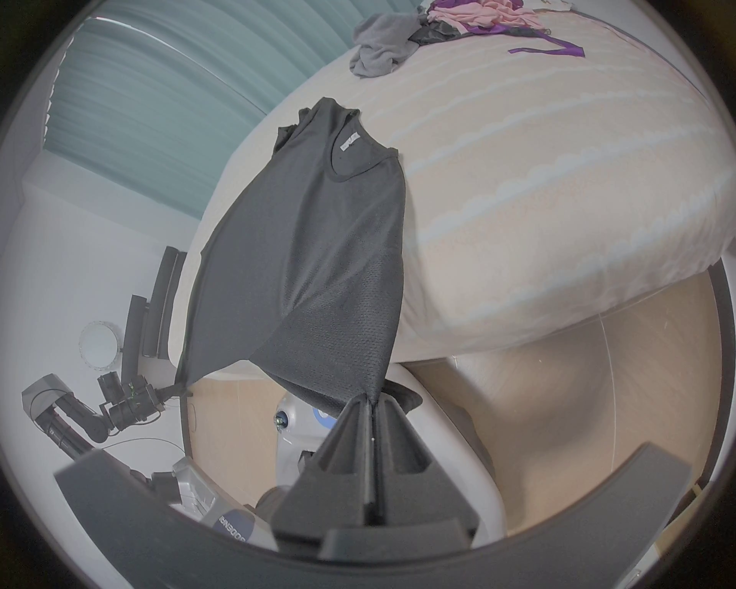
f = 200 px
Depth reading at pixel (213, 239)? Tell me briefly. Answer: Measured from the camera, pixel (213, 239) is 44.7 cm away.
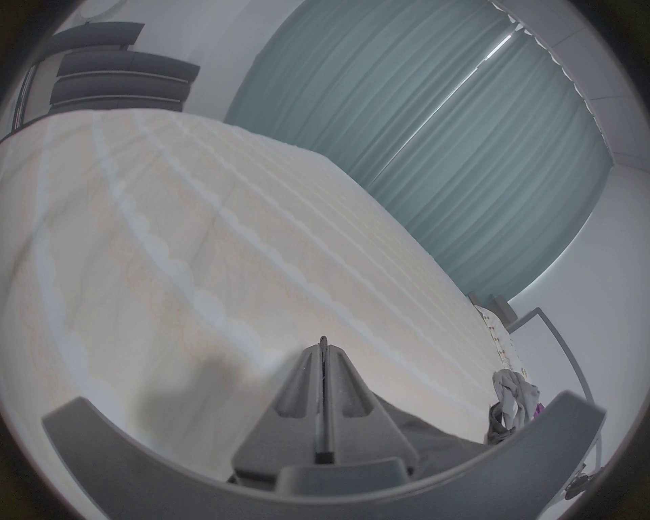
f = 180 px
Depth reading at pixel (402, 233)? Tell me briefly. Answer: Measured from the camera, pixel (402, 233) is 81.3 cm away.
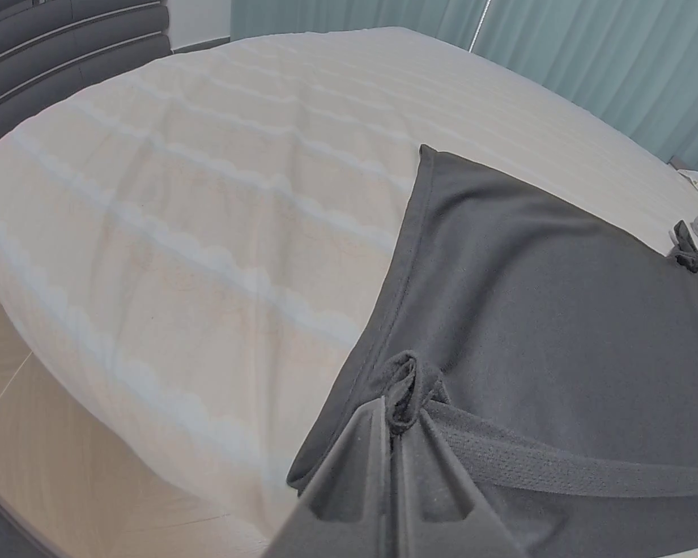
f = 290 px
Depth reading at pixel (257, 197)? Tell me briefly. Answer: Measured from the camera, pixel (257, 197) is 21.1 cm away.
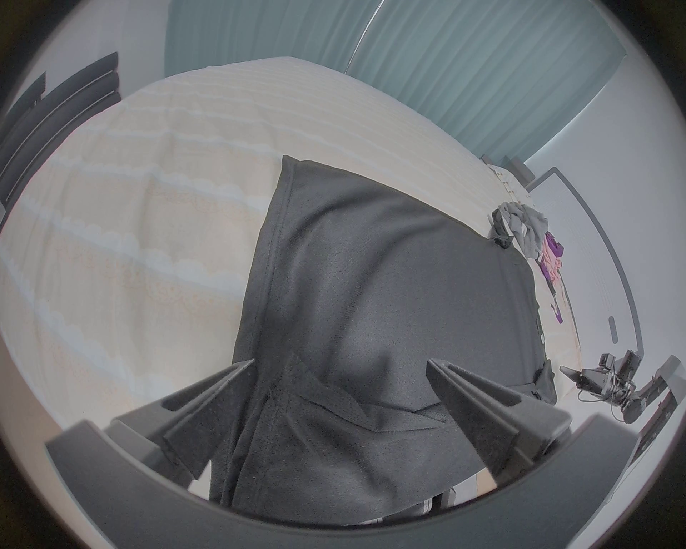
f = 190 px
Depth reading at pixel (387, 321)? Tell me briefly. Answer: Measured from the camera, pixel (387, 321) is 14.4 cm away.
